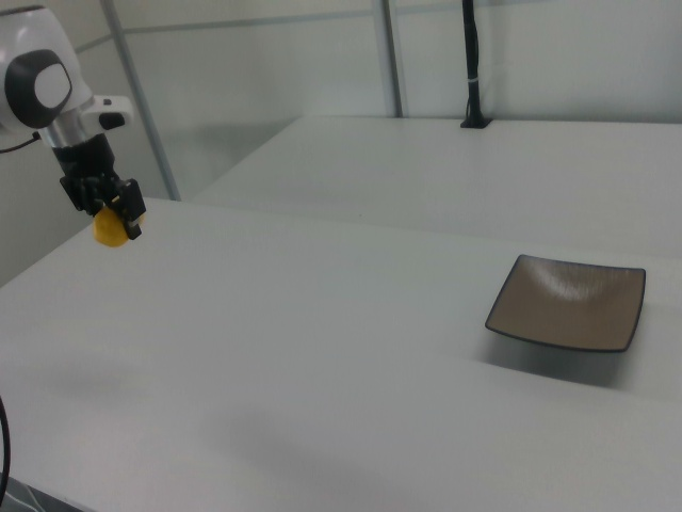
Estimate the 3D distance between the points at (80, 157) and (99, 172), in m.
0.035
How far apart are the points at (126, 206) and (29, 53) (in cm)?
25.2
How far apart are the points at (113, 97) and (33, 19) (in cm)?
15.6
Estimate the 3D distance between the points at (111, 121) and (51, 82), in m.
0.117
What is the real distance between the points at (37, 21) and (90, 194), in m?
0.266
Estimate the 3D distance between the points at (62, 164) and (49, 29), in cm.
19.1
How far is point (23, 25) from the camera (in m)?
0.797
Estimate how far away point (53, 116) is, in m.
0.814
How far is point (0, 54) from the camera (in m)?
0.768
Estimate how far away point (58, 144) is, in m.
0.892
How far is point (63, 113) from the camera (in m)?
0.868
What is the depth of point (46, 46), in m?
0.817
